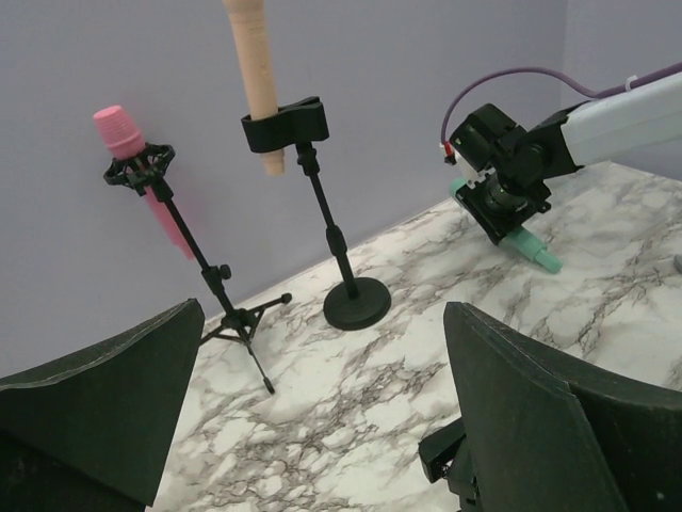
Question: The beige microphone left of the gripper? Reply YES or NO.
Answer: YES

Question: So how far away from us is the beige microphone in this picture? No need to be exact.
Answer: 42 centimeters

